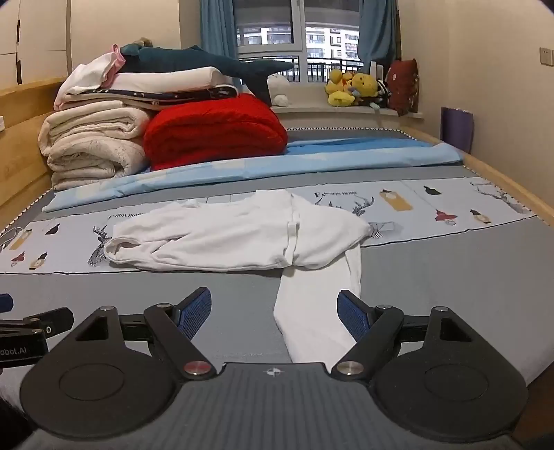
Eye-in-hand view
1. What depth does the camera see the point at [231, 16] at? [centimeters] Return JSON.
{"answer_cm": 149.7}
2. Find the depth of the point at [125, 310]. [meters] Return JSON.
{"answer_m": 0.372}
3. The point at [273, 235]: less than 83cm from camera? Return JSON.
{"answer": true}
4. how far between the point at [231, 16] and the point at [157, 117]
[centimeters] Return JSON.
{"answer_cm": 138.7}
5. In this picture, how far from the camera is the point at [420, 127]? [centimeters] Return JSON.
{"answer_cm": 139.3}
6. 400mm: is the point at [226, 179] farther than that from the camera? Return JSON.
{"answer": true}
